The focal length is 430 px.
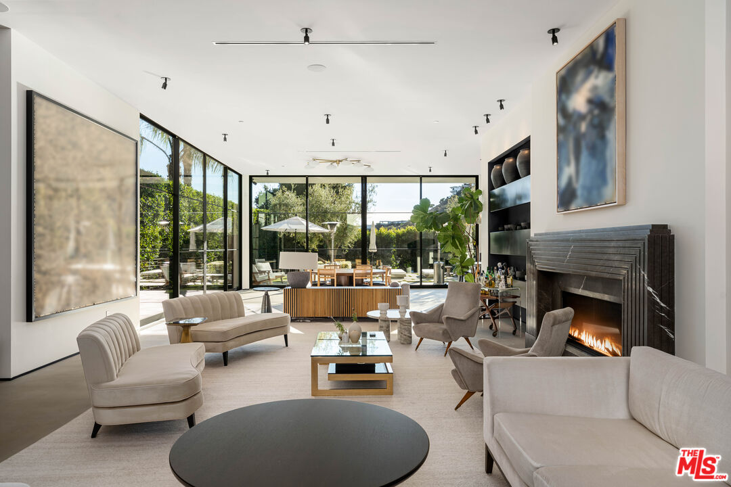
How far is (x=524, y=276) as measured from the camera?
7145 millimetres

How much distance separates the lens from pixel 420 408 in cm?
359

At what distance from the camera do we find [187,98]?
6098mm

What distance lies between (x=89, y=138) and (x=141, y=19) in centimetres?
197

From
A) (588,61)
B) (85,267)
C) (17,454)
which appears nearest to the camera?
(17,454)

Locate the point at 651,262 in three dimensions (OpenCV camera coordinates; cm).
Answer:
(202, 14, 305)

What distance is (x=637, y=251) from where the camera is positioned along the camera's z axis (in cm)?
317

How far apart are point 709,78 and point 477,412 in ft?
9.32

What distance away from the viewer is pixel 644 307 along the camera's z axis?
3115 mm

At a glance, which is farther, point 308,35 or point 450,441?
point 308,35

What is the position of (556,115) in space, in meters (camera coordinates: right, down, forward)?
(2.12, -1.43, 4.81)

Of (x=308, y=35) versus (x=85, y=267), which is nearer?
(x=308, y=35)

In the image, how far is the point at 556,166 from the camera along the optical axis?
484 cm

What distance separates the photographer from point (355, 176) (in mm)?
12391

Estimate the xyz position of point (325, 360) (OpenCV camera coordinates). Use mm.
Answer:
(-364, 1062, 3908)

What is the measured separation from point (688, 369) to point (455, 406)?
1.89m

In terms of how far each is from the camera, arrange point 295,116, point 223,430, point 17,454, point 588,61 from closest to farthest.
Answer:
point 223,430, point 17,454, point 588,61, point 295,116

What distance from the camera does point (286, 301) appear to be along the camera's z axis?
24.5ft

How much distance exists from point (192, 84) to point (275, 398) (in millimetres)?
4103

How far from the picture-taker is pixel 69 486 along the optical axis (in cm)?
242

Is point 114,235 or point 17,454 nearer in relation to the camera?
point 17,454

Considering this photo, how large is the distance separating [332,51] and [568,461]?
14.1 ft

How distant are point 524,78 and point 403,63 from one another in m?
1.62
